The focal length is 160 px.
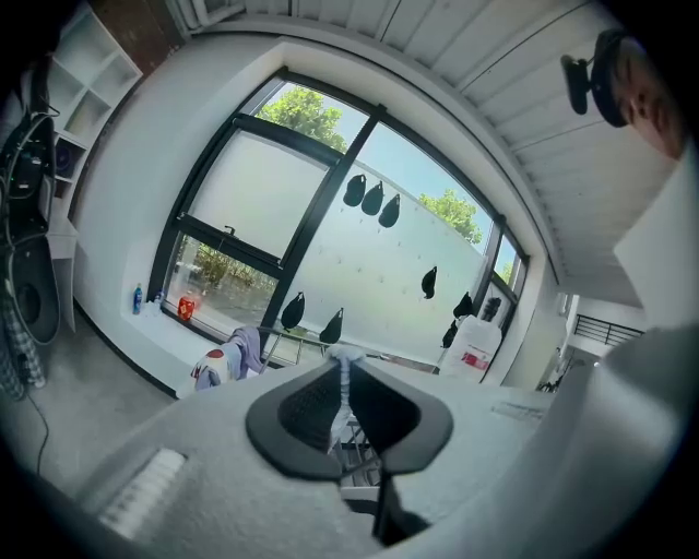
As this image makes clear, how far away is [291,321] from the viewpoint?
3.529 feet

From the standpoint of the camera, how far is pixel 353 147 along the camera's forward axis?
97.2 cm

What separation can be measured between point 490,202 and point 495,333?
1.484m

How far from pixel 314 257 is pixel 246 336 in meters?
0.663

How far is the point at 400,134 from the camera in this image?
111.7 centimetres

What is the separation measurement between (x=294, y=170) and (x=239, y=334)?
3.382ft

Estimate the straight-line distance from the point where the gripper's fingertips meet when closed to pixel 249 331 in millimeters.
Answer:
674

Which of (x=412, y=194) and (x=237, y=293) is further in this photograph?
(x=412, y=194)

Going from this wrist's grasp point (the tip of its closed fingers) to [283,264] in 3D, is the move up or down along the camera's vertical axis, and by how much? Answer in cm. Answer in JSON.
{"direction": "up", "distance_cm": 12.3}

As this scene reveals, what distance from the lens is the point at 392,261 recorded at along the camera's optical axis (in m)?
1.218

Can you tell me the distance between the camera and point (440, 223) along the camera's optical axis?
1.282 meters

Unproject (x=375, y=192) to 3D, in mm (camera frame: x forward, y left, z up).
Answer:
(1115, -217, 607)

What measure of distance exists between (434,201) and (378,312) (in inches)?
41.73

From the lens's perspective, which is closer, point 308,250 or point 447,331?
point 308,250

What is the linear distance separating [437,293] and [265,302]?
4.533 feet

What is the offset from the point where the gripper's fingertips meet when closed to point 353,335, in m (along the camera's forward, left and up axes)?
(1.105, -0.053, -0.403)

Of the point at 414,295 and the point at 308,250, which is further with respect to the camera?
the point at 414,295

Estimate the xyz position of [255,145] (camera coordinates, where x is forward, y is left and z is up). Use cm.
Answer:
(89.7, 63.5, 92.1)

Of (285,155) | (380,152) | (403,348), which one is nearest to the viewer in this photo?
(285,155)

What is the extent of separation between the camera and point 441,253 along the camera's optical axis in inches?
51.63

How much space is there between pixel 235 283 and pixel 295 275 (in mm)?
423

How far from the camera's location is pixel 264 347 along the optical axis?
1.104 m

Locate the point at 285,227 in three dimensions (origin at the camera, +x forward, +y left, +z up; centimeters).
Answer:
(100.5, 38.3, 31.2)

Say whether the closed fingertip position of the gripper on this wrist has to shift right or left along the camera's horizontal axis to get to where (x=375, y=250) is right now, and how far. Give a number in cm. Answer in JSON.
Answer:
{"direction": "right", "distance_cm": 20.9}

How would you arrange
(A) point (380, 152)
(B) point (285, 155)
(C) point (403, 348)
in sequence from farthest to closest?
(C) point (403, 348) → (A) point (380, 152) → (B) point (285, 155)

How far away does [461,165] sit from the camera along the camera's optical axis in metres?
1.177

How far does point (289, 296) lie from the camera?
108.1 centimetres
